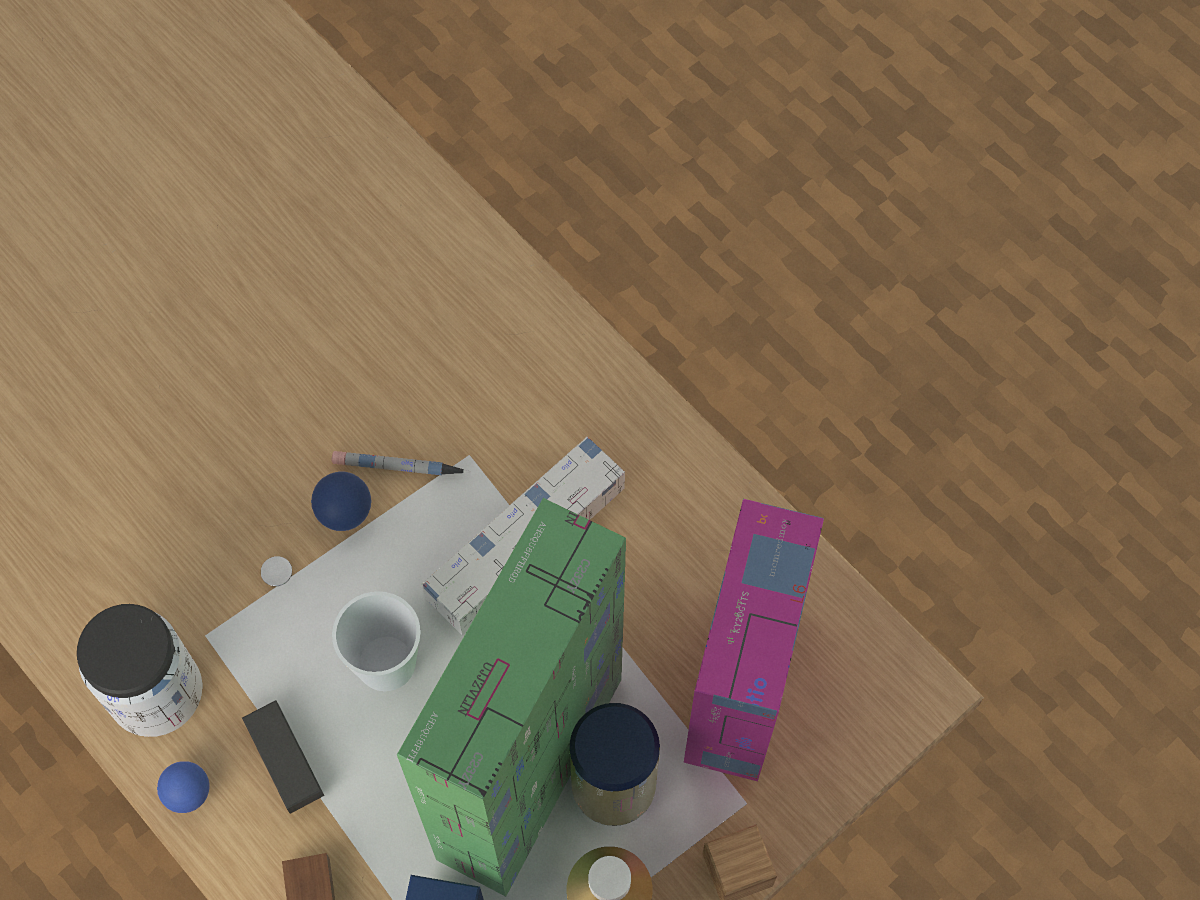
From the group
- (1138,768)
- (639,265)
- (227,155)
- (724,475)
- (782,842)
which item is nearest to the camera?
(782,842)

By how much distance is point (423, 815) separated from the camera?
136.9 cm

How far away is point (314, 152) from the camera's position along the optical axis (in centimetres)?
177.4

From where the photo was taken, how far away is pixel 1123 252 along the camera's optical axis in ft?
7.98

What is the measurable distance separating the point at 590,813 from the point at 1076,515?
98.6 centimetres

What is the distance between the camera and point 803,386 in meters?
2.36

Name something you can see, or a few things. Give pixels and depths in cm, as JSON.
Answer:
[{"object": "ball", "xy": [183, 787], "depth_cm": 150.3}]

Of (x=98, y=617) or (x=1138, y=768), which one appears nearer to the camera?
(x=98, y=617)

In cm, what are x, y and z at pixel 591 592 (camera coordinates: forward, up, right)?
(126.5, -9.2, -0.5)

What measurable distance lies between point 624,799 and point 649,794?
0.147ft

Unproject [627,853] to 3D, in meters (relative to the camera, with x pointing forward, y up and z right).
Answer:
(1.418, -0.292, 0.020)

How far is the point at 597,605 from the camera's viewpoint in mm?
1294

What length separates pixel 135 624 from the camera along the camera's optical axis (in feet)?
4.83

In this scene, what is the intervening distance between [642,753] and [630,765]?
0.49 inches

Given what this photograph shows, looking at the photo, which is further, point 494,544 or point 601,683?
point 494,544

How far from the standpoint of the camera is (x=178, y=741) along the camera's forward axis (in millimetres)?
1557

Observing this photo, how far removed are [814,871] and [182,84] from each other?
1056 mm

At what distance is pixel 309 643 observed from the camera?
1588 millimetres
